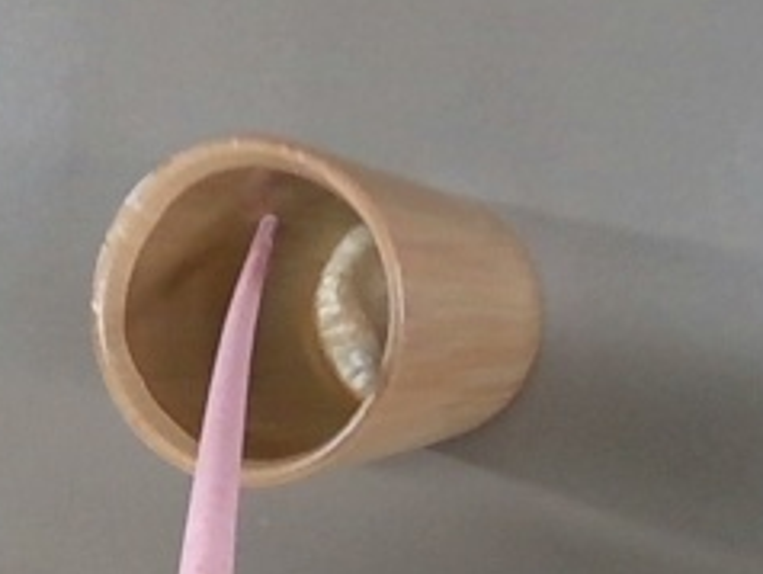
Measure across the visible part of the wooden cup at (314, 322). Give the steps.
Actual size ≈ 7.5 cm
Edge pixels: (284, 482), (345, 161)
Size in pixels = √((345 − 284)² + (482 − 161)²) = 327 px
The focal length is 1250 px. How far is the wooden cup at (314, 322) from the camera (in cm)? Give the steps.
Depth = focal length × actual size / size in pixels = 1250 × 7.5 / 327 = 28.7 cm
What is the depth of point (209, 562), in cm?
17.4
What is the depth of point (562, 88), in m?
0.382
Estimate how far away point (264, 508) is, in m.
0.420
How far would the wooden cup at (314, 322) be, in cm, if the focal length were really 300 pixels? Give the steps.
Depth = focal length × actual size / size in pixels = 300 × 7.5 / 327 = 6.9 cm
